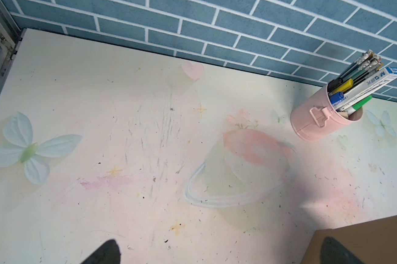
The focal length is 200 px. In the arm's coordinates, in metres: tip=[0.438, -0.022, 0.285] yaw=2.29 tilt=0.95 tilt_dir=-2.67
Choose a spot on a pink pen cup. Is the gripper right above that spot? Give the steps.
Pink pen cup: pixel (323, 118)
Spot straight below the gripper: (158, 238)
Gap right in the picture ≈ 0.303 m
Gap up in the picture ≈ 0.209 m
Picture right, in the arm's axes = (cos(yaw), sin(yaw)) = (cos(2.29), sin(2.29)) = (-0.659, 0.752)
Picture up, in the arm's axes = (-sin(yaw), cos(yaw)) = (-0.752, -0.659)
Move = gap right × picture right + gap up × picture up = 0.303 × (-0.659, 0.752) + 0.209 × (-0.752, -0.659) = (-0.357, 0.090) m
Target = tip + move = (0.438, -0.022) + (-0.357, 0.090) = (0.081, 0.068) m
Distance to move = √((-0.357)² + 0.090²) = 0.368 m
Lined up (within 0.02 m)? 0.368 ≥ 0.02, so no
